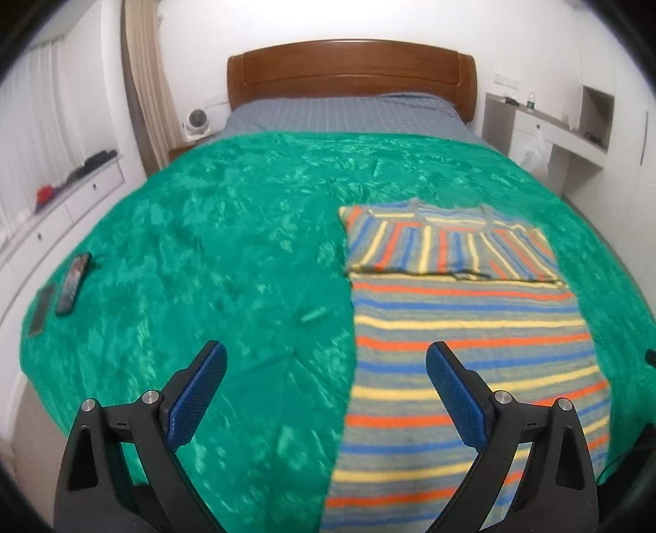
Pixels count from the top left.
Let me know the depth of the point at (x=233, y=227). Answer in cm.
42.5 centimeters.

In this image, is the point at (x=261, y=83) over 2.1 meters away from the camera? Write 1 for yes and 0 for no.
0

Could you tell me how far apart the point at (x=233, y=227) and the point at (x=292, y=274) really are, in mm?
173 millimeters.

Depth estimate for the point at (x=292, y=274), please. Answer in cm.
33.2 centimeters.

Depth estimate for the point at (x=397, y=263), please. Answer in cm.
33.5 centimeters.

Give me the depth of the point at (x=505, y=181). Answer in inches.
22.6 inches.

